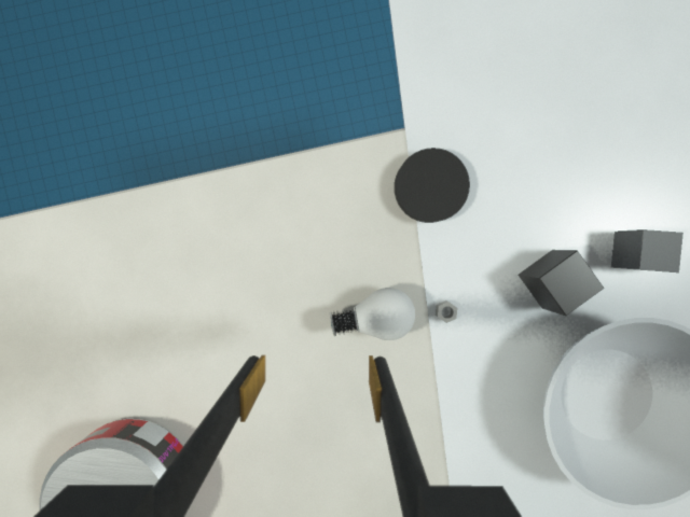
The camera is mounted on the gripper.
Question: point 68,186 vs the can @ 114,457, which is further away
Answer: Point 68,186.

Question: How far is the bulb @ 377,316 from me, looking through this camera? Answer in meters.
Answer: Approximately 0.23m.

Question: i need the depth for point 673,99
Answer in meters.
Answer: Approximately 0.26m.

Question: Which is farther out, point 54,162 or the cube @ 561,281?
Answer: Point 54,162.

Question: How far off is the bowl @ 624,414 from whoever took this picture? Answer in meters.
Answer: Approximately 0.26m.

Question: Range to the nut @ 450,316? Answer in meters.
Answer: Approximately 0.26m.

Question: Of point 512,257 and point 212,9, which is a longer way from the camera?
Answer: Point 212,9.

Question: In terms of distance to the camera, which is greater: point 328,73 or the cap @ 431,185?
Answer: Point 328,73.

